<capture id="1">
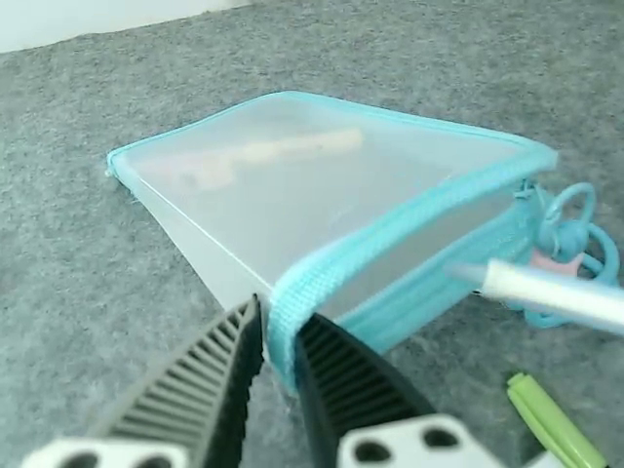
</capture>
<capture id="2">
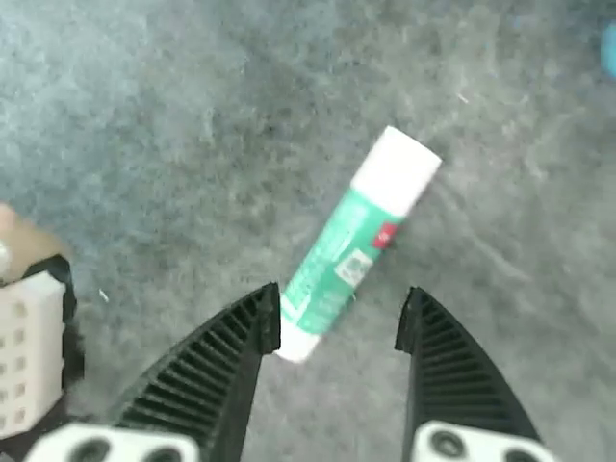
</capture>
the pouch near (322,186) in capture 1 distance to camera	21.8 centimetres
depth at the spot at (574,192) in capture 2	14.5 centimetres
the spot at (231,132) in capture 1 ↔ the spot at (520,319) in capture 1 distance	18.1 centimetres
